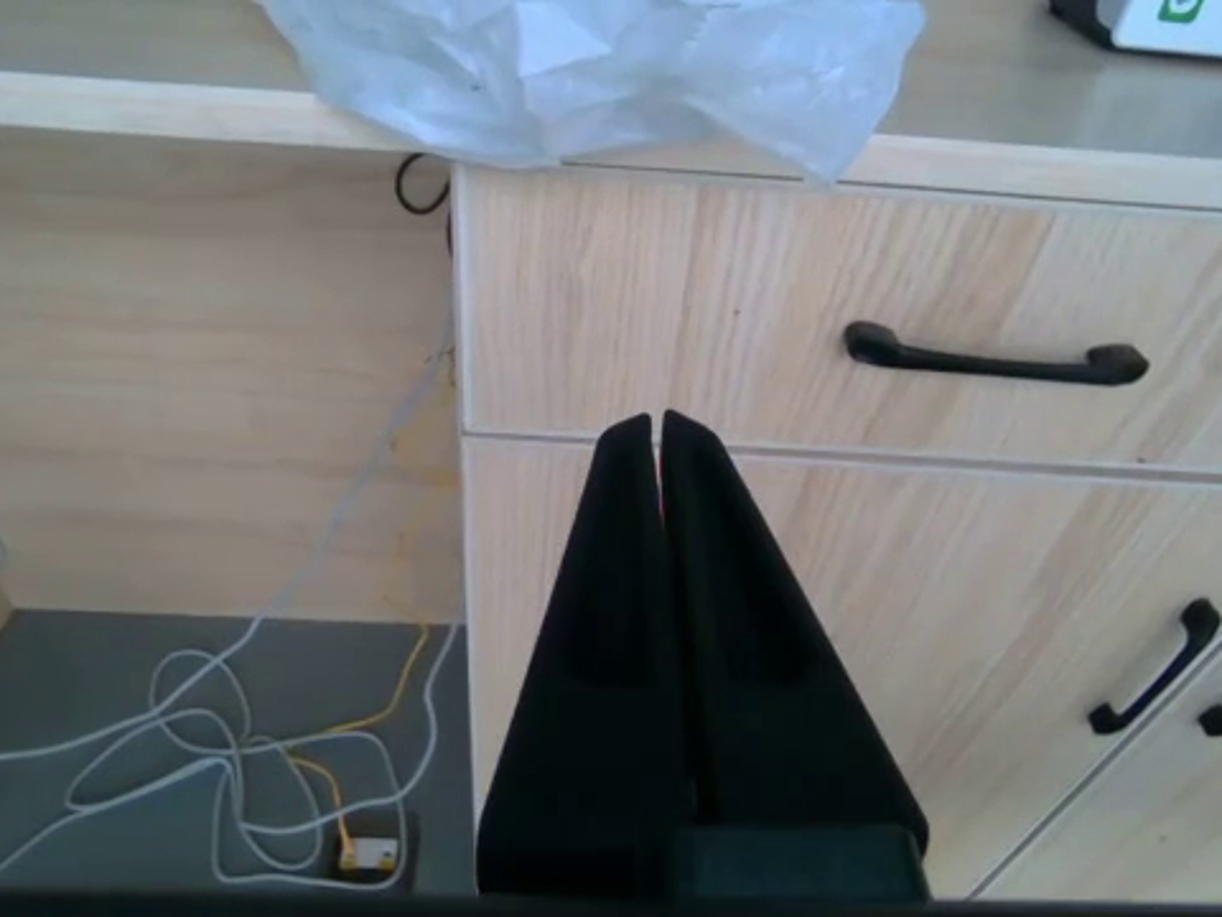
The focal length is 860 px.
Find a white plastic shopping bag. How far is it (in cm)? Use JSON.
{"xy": [599, 62], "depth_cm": 20.2}
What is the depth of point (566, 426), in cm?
38.3
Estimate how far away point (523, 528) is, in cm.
42.6
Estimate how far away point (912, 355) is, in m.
0.34
